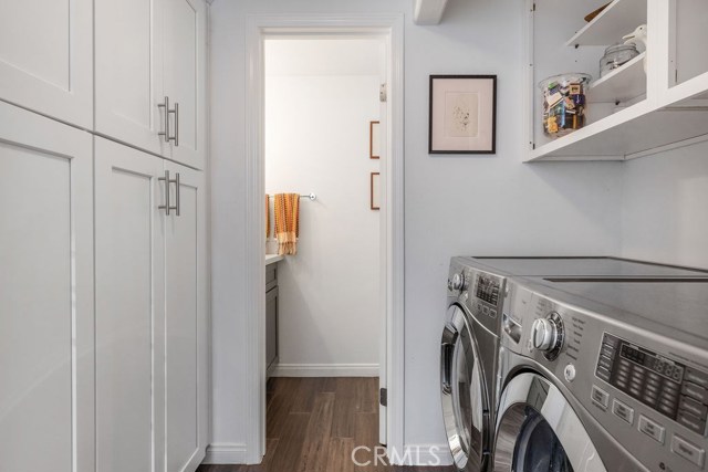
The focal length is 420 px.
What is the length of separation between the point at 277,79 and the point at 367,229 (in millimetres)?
1247

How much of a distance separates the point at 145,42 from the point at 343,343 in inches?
90.1

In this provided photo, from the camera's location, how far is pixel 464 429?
1437mm

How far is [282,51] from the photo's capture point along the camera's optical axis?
256 cm

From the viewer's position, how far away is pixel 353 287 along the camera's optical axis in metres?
3.00

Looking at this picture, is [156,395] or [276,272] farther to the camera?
[276,272]

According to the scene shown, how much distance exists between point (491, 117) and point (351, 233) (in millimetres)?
1402

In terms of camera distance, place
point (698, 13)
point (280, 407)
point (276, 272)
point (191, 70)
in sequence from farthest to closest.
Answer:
point (276, 272) → point (280, 407) → point (191, 70) → point (698, 13)

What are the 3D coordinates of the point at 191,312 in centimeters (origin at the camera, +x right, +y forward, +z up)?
(-63, 164, -30)

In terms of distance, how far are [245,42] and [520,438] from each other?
1792mm

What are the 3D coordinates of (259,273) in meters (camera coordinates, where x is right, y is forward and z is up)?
(-0.42, 1.88, -0.17)

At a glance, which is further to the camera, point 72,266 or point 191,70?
point 191,70

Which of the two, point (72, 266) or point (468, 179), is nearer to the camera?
point (72, 266)

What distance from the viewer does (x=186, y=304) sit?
158cm

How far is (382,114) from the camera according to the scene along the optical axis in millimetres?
2012

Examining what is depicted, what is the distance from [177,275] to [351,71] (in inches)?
78.1

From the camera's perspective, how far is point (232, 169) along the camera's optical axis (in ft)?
6.09

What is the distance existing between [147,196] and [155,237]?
0.44 feet

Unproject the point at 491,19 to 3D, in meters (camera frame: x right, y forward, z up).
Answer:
(0.60, 1.82, 0.94)

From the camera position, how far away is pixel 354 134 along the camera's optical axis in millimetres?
2963

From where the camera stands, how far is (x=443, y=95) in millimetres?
1823

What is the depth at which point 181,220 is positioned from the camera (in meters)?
1.53

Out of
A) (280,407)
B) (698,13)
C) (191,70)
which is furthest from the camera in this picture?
(280,407)
